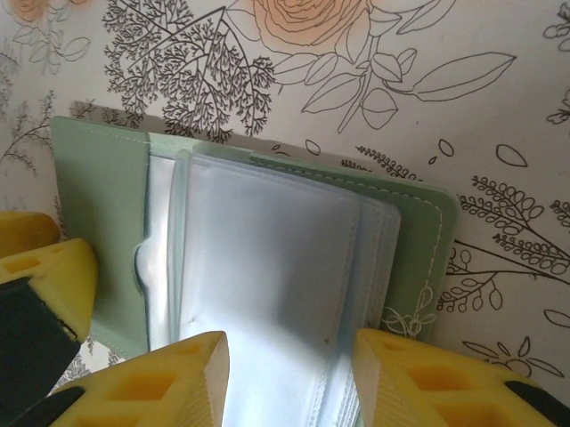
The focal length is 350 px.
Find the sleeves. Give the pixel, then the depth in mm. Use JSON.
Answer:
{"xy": [267, 258], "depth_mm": 102}

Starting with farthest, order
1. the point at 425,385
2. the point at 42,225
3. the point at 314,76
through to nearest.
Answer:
1. the point at 42,225
2. the point at 314,76
3. the point at 425,385

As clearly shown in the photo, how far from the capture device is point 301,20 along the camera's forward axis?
0.307 ft

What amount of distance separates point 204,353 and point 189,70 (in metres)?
0.090

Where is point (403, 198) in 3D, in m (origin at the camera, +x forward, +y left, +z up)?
(0.084, -0.028, 0.003)

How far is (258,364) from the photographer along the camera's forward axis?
0.369 ft

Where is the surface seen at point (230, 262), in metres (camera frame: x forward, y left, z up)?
(0.111, 0.018, -0.016)

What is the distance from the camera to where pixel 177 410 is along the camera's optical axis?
0.184ft

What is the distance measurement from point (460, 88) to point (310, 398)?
0.309 feet

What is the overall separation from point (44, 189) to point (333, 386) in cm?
17.2

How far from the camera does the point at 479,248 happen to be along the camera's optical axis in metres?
0.080

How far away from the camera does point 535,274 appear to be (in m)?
0.075

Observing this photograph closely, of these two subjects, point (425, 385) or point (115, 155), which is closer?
point (425, 385)

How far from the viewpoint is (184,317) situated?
0.422 feet

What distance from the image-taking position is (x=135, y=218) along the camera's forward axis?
5.14 inches

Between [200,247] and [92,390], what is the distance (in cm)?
5.9

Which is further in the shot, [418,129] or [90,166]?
[90,166]

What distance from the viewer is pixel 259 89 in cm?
10.4
